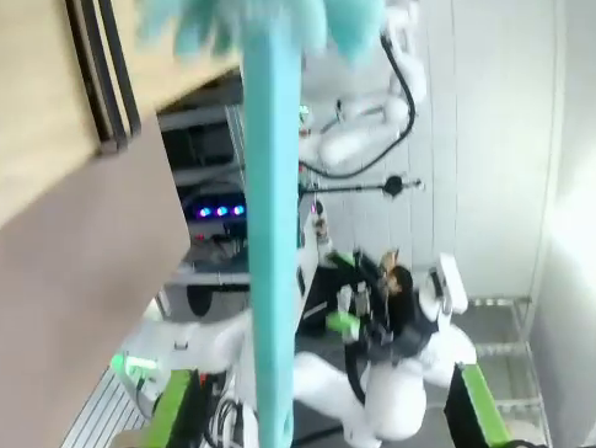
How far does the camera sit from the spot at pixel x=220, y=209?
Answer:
I'd estimate 231.3 cm.
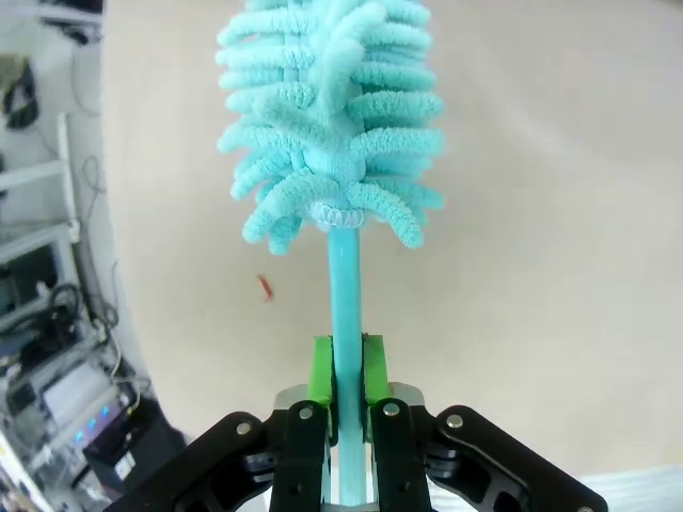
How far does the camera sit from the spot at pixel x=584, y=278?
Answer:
I'd estimate 24.5 cm.
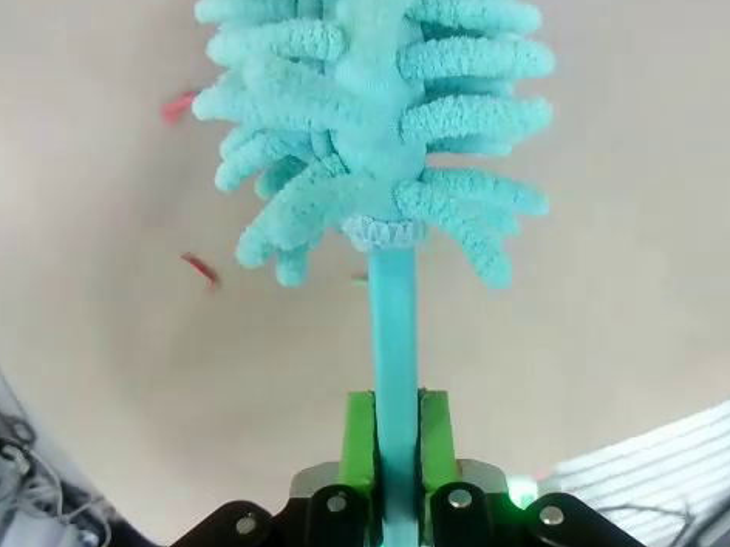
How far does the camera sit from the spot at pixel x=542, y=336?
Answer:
I'd estimate 28.7 cm.
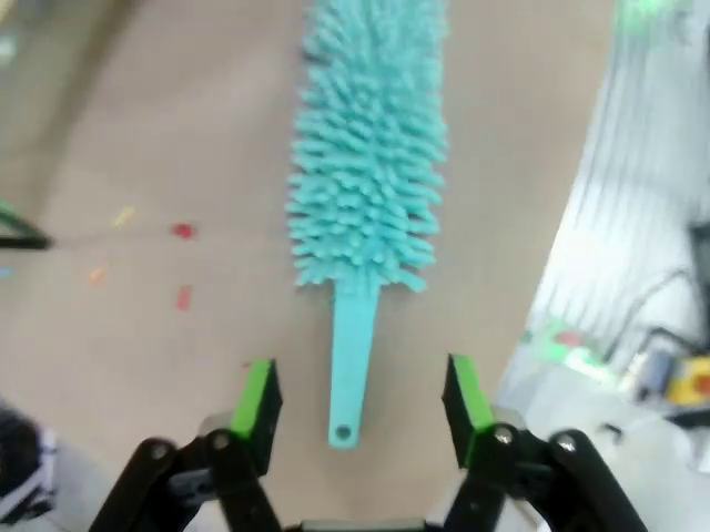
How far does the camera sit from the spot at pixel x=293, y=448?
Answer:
I'd estimate 32.1 cm.
